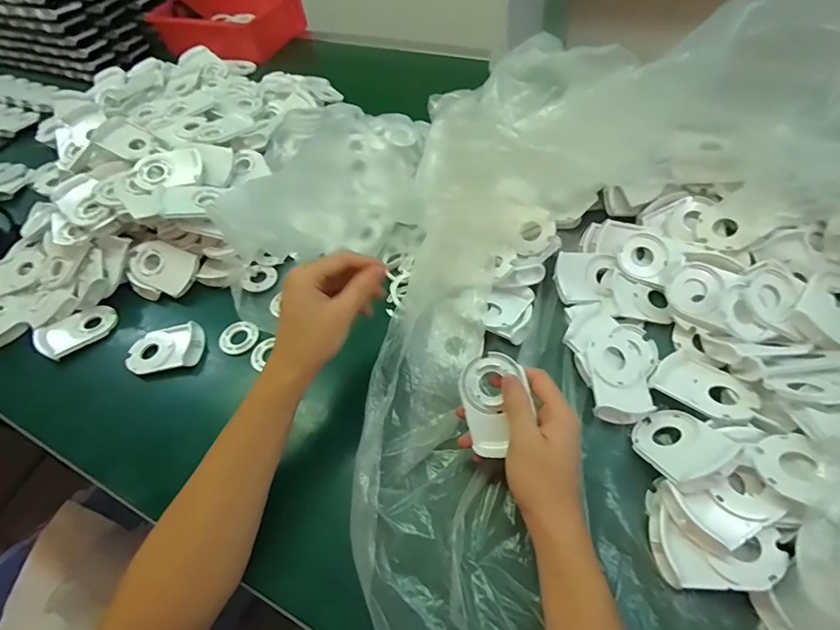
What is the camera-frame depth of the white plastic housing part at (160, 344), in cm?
52.6
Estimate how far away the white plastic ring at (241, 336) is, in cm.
52.3
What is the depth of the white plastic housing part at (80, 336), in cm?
55.1
